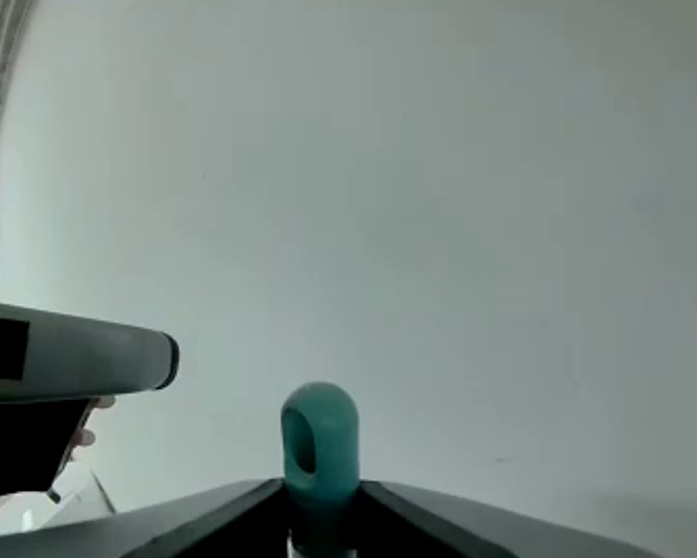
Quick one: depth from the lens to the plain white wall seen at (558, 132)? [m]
0.15

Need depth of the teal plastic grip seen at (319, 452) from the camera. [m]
0.08

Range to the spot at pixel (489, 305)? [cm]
18

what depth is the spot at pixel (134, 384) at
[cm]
10

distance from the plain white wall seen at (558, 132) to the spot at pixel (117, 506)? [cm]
172

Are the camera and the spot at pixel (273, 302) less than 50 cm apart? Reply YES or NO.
YES

